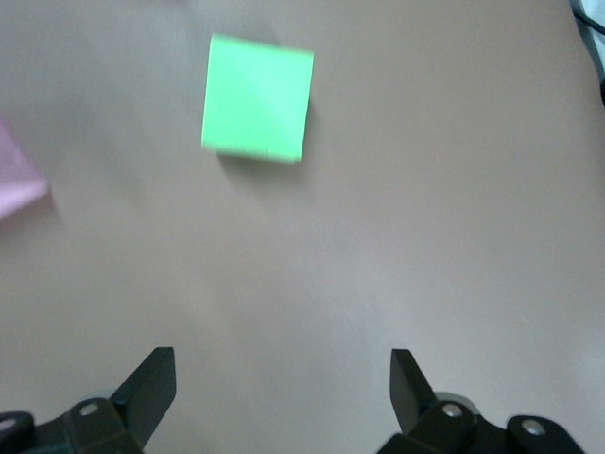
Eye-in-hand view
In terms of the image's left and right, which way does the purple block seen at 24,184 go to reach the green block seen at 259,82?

Right.

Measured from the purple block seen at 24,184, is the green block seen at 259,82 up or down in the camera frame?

Up.

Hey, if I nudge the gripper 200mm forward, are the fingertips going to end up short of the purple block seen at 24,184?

No.

